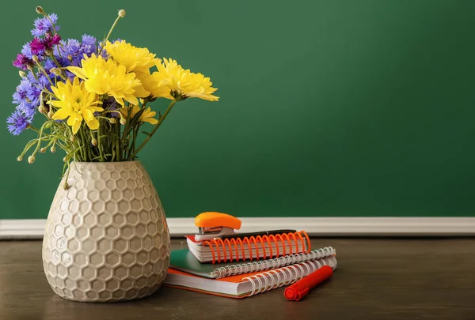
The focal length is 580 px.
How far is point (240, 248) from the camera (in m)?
1.164
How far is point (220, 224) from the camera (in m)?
1.217
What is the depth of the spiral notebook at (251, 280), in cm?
107.4
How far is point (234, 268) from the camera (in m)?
1.118
